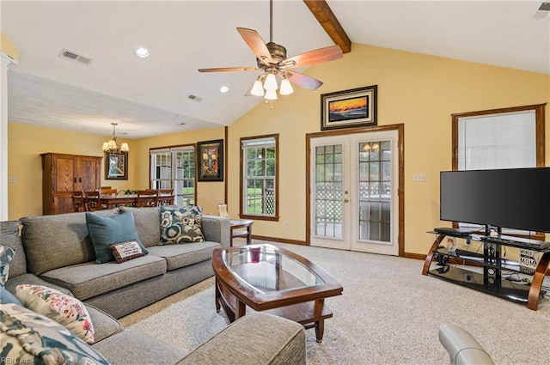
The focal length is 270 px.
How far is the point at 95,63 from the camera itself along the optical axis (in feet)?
11.4

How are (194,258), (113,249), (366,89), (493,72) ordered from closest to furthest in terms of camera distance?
1. (113,249)
2. (194,258)
3. (493,72)
4. (366,89)

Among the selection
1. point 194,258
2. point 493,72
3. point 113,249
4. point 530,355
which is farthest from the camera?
point 493,72

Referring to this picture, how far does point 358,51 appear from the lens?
4.65 metres

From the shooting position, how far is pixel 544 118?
11.1 ft

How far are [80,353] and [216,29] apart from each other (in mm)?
3811

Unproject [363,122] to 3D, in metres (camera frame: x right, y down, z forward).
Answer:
(1.50, -1.02, 4.62)

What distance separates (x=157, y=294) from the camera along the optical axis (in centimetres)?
261

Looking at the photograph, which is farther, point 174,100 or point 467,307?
point 174,100

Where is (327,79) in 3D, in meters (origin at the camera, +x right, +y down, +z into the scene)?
(0.96, -1.87, 4.95)

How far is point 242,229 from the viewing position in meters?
5.87

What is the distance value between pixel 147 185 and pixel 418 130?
270 inches

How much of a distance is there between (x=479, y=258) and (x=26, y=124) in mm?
8494

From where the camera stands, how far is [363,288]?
3.07 meters

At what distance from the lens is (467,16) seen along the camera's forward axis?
9.00ft

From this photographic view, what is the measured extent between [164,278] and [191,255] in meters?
0.35

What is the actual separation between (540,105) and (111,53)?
17.7ft

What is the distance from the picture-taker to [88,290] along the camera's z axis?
2.04m

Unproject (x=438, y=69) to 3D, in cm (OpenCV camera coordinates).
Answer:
(240, -167, 402)

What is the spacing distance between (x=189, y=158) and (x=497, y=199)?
6.20 m

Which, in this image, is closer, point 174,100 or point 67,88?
point 67,88

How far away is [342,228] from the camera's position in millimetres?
4824
